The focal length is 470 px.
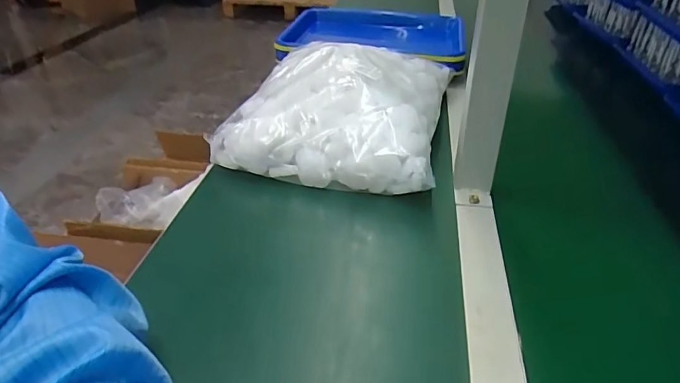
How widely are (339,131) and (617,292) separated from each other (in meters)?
0.47

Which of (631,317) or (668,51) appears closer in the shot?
(631,317)

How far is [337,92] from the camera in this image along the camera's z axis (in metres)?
0.56

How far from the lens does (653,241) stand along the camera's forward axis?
65.5 cm

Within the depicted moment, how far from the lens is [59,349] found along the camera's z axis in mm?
252

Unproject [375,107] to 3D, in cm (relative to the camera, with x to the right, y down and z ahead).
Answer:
(4.0, -9.6, 54.1)

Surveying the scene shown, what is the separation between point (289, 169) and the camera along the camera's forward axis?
0.54 m

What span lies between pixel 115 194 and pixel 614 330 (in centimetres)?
84.4

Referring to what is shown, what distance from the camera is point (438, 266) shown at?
0.50m

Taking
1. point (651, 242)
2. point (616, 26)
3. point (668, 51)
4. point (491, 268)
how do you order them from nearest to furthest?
point (491, 268)
point (651, 242)
point (668, 51)
point (616, 26)

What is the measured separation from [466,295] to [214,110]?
150.2cm

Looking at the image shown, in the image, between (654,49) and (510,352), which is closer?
(510,352)

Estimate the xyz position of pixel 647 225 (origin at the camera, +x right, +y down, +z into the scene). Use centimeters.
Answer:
(42.6, 4.8, 65.4)

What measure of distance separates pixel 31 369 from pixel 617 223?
688 mm

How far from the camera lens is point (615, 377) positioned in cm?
67.5

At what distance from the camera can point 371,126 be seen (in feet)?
1.75

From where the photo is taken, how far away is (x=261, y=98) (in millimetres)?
604

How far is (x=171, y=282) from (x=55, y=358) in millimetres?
431

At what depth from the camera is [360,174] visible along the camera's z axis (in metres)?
0.52

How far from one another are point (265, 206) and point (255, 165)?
5.1cm

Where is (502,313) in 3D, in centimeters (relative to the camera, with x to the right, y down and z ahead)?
(21.2, 15.9, 61.8)

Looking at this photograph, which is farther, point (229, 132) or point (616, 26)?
point (616, 26)

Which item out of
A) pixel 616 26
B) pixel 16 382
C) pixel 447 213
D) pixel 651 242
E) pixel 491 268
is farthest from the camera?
pixel 616 26
